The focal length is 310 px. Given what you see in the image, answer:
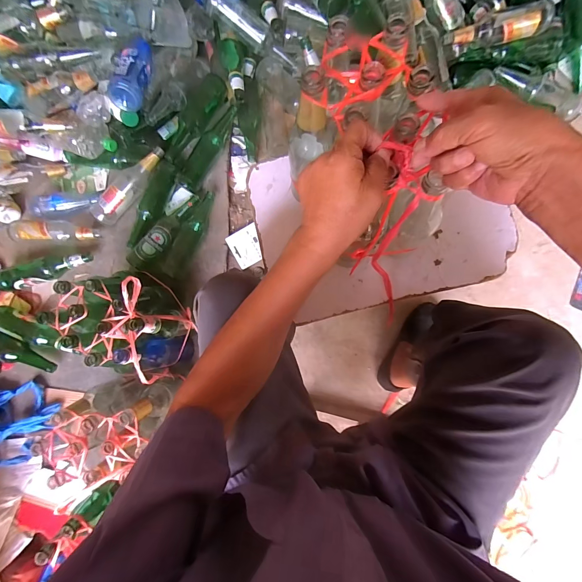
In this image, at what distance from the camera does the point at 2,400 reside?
0.80 m

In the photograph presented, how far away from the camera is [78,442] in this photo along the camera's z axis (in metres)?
0.57

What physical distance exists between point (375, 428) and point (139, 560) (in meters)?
0.38

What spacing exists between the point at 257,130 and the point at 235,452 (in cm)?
81.8

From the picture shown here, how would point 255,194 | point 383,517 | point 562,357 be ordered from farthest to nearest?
point 255,194, point 562,357, point 383,517

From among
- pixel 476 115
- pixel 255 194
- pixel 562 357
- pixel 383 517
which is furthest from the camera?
pixel 255 194

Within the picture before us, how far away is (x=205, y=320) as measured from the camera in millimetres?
385

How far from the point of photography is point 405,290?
0.55m

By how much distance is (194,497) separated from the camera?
9.69 inches

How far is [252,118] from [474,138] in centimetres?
76.7

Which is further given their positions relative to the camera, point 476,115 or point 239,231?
point 239,231

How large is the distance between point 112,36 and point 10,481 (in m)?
1.10

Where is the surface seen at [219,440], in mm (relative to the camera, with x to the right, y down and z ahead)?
(-73, 154, 315)

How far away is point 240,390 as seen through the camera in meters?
0.33

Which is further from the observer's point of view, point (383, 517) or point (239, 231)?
point (239, 231)

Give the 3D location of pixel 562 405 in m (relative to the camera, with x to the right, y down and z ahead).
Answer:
(0.314, 0.132, 0.354)

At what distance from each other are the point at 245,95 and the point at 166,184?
1.082 feet

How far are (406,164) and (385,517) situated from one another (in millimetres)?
368

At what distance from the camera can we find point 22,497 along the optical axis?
761 mm

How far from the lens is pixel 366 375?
812 mm

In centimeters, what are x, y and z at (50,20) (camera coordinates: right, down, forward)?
(-54.6, -61.4, 69.3)

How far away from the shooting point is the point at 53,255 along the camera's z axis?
0.83 meters
